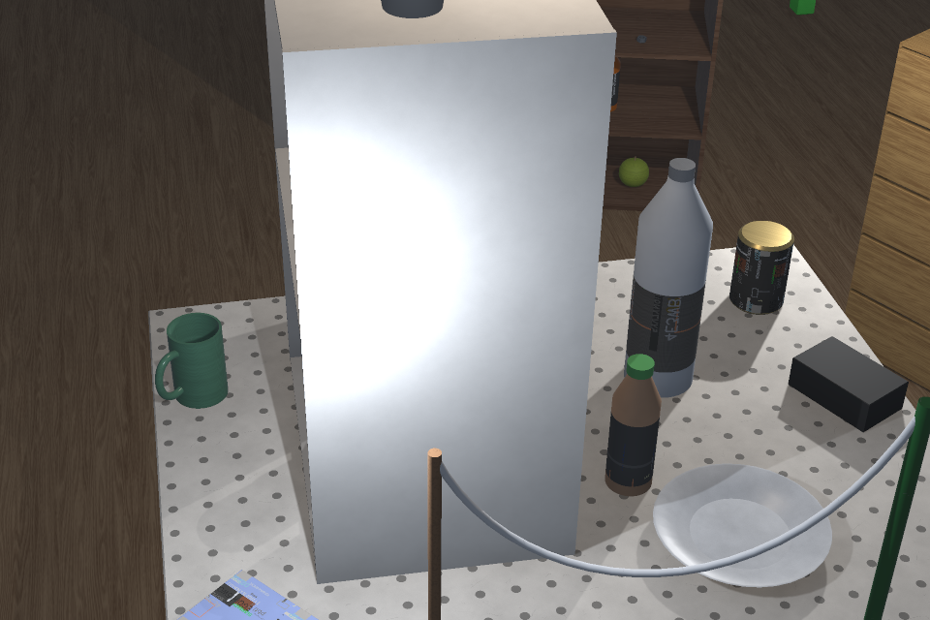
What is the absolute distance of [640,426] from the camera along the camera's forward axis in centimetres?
159.8

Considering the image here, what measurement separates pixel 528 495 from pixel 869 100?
2886 mm

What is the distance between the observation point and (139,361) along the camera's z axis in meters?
3.033

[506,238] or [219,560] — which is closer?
[506,238]

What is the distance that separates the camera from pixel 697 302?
5.708ft

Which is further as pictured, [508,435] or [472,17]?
[508,435]

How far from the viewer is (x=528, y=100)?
49.09 inches

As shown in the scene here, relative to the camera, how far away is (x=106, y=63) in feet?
13.784

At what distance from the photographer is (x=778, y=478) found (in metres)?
1.659

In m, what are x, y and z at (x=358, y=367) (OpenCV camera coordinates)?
(-0.102, 0.055, 1.382)

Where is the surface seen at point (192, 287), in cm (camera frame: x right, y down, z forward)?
(-61.9, -5.2, 326.3)

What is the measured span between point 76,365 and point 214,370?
1.362 m

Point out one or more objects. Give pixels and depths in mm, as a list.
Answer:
- plate (739, 522): 1619 mm
- mug (195, 361): 1737 mm

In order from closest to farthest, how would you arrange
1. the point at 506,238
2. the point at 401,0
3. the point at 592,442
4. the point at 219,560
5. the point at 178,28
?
the point at 401,0 < the point at 506,238 < the point at 219,560 < the point at 592,442 < the point at 178,28

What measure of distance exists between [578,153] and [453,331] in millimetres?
216

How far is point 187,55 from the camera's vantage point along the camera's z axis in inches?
167.38

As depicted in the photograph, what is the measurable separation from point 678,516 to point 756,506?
0.314 ft

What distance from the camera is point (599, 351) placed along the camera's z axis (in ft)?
6.189
